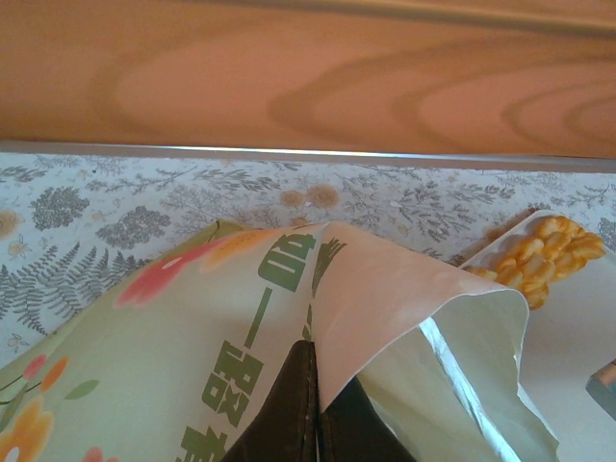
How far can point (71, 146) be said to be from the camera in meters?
0.48

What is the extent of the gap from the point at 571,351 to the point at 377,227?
23.8 cm

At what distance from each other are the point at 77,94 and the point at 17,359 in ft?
1.01

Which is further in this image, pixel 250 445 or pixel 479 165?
pixel 479 165

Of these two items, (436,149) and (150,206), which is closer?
(150,206)

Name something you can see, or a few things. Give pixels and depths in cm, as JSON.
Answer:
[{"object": "yellow braided toy loaf", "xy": [539, 258], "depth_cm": 41.8}]

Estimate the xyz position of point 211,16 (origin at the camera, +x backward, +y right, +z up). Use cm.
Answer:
(-39.9, -10.4, 22.8)

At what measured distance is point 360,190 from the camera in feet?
1.61

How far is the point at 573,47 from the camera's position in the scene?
1.545 ft

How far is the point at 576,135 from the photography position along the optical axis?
0.58 m

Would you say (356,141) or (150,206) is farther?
(356,141)

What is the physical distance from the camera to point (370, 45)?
44.3cm

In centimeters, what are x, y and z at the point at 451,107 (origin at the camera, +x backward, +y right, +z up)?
(-52.1, 20.0, 17.1)

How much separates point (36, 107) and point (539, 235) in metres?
0.63

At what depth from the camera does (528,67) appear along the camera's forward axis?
486 millimetres

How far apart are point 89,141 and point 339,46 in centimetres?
34.8

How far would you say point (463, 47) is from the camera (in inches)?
17.95

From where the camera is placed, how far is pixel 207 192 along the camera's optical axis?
455 millimetres
